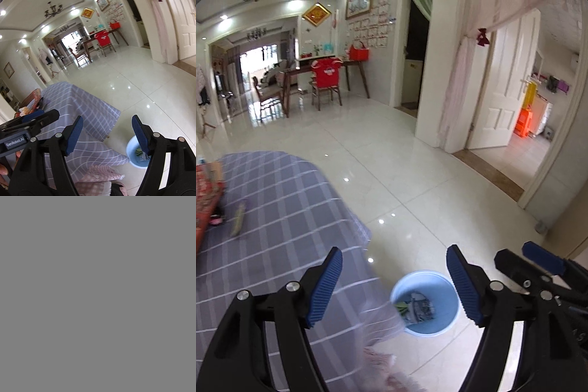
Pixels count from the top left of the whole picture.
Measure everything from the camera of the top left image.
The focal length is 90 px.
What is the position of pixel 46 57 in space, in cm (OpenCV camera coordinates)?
(-244.9, -180.1, 356.1)

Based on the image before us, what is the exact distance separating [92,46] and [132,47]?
255.8 centimetres

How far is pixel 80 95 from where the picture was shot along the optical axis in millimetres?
382

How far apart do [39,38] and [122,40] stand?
382.9 cm

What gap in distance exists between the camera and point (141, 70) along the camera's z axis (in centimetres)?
140.6

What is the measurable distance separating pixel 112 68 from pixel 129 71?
50.3cm

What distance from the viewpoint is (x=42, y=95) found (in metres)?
0.486

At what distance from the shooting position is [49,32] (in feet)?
10.133

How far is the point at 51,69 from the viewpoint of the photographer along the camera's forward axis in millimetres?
4062

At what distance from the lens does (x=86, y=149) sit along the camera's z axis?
0.822 feet

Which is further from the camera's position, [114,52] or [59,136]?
[114,52]

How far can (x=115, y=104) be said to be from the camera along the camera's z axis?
1.152 m

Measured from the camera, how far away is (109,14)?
2290mm

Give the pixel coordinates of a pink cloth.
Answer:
[102, 175]

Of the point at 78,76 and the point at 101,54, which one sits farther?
the point at 101,54

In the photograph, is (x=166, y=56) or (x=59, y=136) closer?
(x=59, y=136)

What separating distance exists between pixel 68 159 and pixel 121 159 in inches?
10.27

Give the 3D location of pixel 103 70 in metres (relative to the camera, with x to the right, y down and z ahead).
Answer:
(0.108, -0.623, 2.040)
